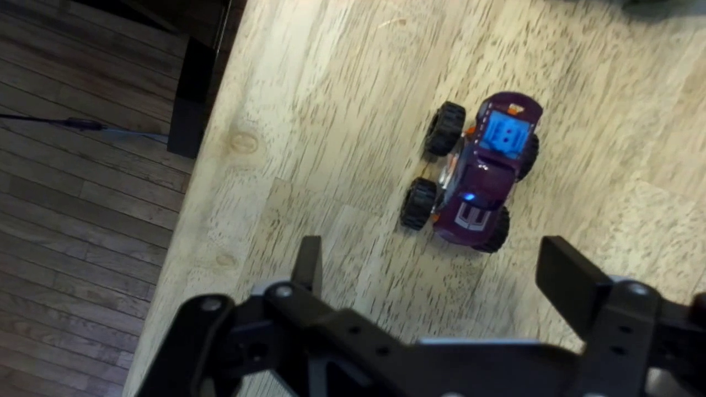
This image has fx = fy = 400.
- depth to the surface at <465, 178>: 17.9 cm
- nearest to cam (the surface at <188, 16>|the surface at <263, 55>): the surface at <263, 55>
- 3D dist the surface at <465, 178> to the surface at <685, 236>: 15.4 cm
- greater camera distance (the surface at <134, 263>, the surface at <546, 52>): the surface at <134, 263>
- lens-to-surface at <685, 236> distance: 23.4 cm
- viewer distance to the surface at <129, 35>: 105.3 cm
